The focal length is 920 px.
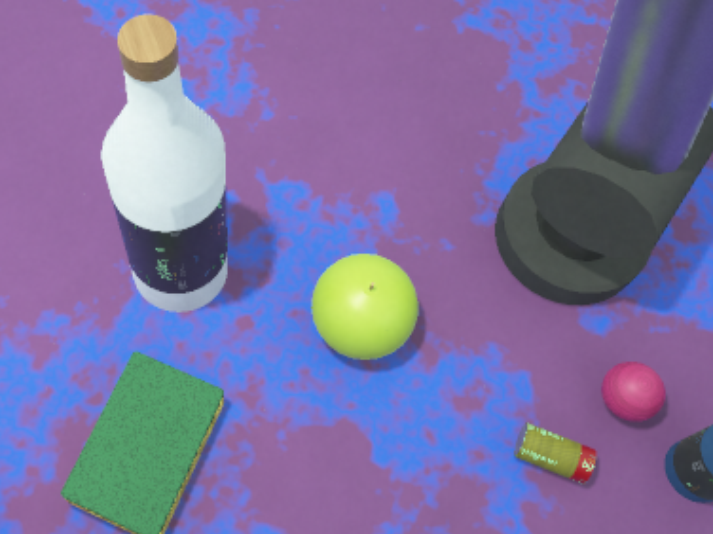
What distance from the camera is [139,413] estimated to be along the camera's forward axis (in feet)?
2.120

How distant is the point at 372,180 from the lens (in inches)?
30.48

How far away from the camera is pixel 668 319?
2.482 ft

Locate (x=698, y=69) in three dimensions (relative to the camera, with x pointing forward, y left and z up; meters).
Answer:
(0.520, -0.184, 0.108)

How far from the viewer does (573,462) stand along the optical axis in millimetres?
677

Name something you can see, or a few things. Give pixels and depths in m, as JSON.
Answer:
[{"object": "sponge", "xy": [145, 447], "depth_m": 0.638}, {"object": "ball", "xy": [634, 391], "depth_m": 0.686}]

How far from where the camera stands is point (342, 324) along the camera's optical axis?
0.658 metres

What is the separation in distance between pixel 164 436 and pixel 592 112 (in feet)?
1.176

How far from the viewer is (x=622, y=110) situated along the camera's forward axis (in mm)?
565

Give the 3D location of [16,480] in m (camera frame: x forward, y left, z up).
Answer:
(0.647, 0.244, -0.154)

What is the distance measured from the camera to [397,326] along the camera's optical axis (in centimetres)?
66.3

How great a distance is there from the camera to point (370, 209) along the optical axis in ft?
2.505
